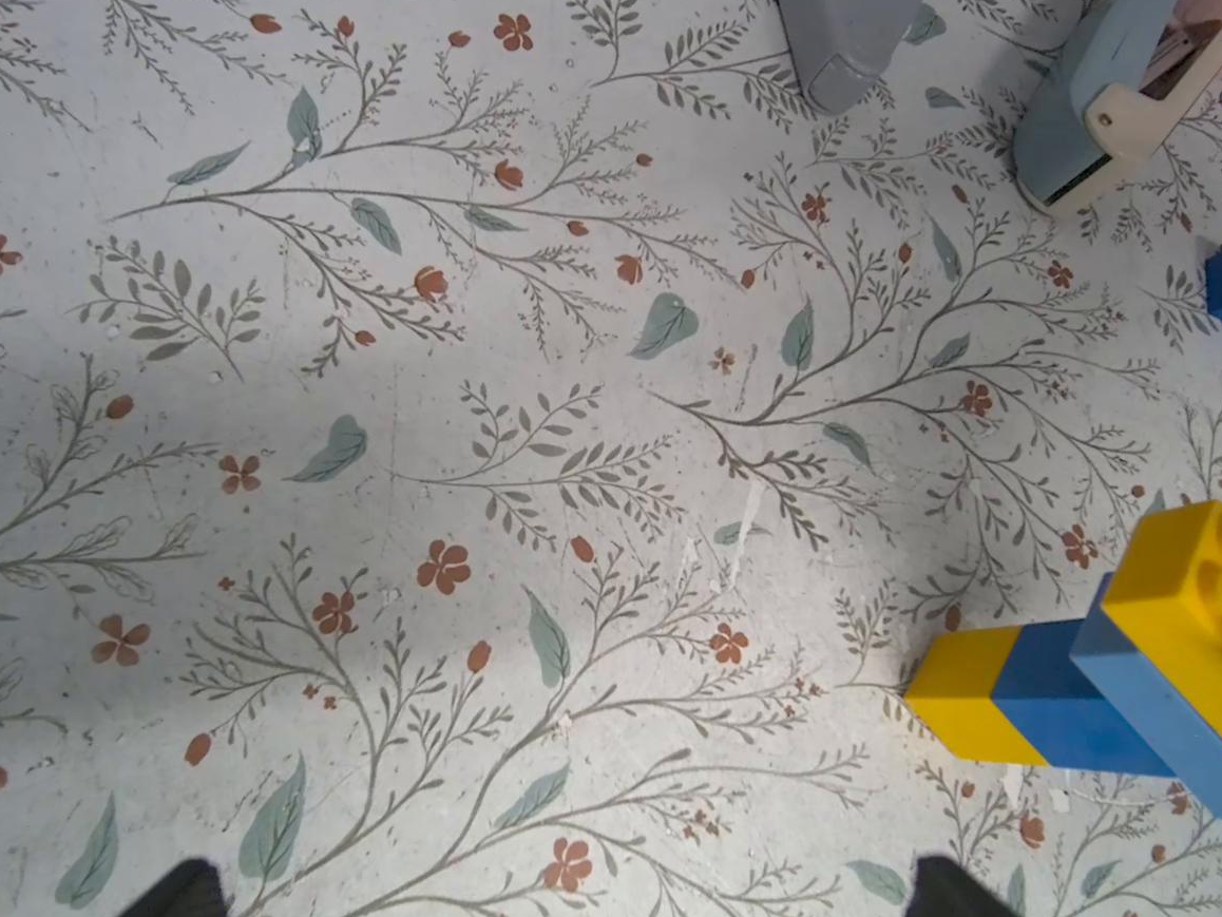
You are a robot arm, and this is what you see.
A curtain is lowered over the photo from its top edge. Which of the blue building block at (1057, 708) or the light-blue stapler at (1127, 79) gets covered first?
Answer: The light-blue stapler
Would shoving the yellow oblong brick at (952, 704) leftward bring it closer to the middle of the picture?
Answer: Yes
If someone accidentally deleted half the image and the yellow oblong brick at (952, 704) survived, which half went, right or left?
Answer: Left
